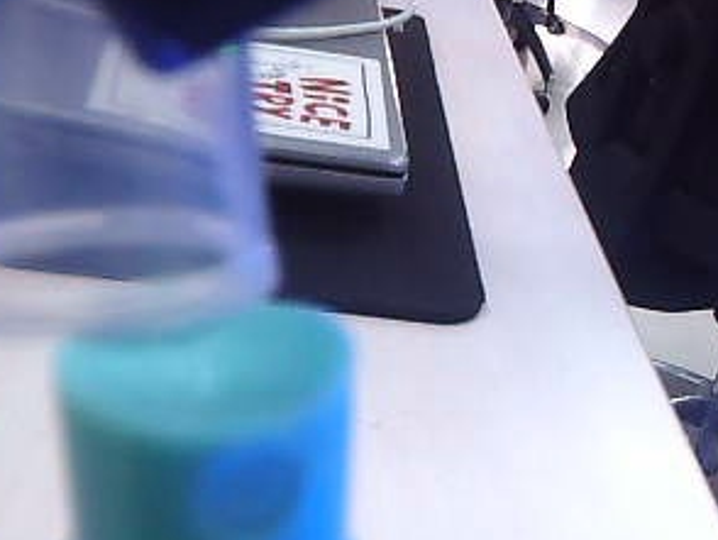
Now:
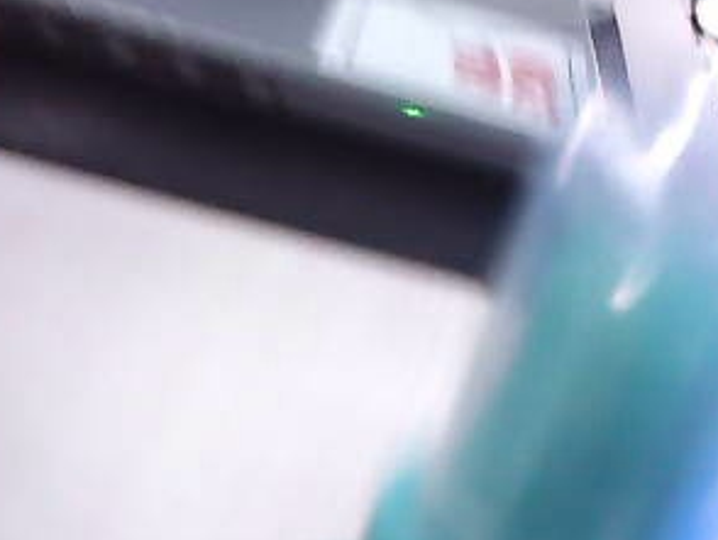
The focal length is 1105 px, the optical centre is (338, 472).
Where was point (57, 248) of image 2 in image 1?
out of view
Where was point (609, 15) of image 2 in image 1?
[416, 22]
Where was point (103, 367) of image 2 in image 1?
out of view
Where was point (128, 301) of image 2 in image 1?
out of view
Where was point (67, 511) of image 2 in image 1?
out of view
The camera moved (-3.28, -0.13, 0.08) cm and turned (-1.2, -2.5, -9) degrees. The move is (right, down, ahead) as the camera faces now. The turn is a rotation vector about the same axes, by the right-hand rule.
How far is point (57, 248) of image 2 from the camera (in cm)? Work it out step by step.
In image 1: out of view, so can't triangulate
Depth by eye ≈ 26.4 cm
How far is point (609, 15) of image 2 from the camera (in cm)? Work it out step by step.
In image 1: (416, 22)
Lens distortion: small
With the camera's turn undone = (416, 22) rotated by (1.2, 2.5, 9) degrees = (538, 14)
Shift in x = 538 - 609 = -71 px
Pixels from centre = 538 - 338 = 200 px
Depth = (focal length * move right - pixels from centre * move ahead) / shift = (1105 * (-3.28) - 200 * 0.08) / (-71) = (-3624.4 - 16) / (-71) = -3640.4 / (-71) = 51.3 cm
